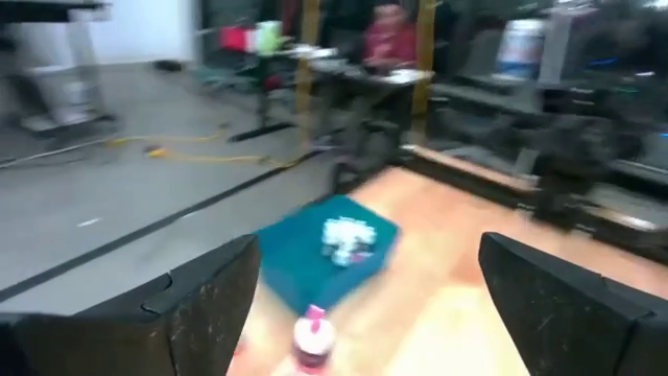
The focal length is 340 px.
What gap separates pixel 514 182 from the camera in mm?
815

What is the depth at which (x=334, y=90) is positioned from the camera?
2.573 m

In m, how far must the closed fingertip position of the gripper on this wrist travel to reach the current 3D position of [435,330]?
0.366

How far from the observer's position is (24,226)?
1656 millimetres

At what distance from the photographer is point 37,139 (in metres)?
2.446

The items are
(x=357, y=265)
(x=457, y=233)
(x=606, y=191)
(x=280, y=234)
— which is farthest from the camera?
(x=606, y=191)

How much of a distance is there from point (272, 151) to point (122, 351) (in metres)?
2.781

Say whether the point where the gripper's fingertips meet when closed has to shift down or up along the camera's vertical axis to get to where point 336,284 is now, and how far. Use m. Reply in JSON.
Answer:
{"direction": "down", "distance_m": 0.093}

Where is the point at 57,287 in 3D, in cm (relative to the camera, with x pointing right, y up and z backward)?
(-113.7, -39.1, -136.0)

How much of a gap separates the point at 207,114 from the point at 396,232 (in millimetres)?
3266

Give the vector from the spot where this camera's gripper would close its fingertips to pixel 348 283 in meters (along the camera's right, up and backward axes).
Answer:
(0.004, -0.098, -0.323)

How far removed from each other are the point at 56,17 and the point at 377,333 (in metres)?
2.779

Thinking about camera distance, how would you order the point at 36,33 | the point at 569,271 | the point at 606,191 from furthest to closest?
1. the point at 36,33
2. the point at 606,191
3. the point at 569,271

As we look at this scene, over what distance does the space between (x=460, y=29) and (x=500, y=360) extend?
992mm

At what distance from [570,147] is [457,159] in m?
0.406

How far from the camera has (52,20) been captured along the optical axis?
2088 millimetres

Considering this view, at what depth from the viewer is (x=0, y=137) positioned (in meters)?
2.402

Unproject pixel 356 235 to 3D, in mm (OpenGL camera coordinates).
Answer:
(28, -65, -502)

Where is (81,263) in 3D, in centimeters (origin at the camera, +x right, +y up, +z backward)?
(-113.8, -32.1, -149.1)

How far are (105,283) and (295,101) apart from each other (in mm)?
2752

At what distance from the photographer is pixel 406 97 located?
86.89 inches

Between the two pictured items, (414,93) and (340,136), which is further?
(340,136)

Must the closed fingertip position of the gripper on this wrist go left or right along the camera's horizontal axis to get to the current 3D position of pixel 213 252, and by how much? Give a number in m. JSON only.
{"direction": "left", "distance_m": 0.043}

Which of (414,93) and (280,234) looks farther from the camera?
(414,93)

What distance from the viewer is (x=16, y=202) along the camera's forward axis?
1808 millimetres

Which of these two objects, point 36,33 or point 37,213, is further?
point 36,33

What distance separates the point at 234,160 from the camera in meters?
2.549
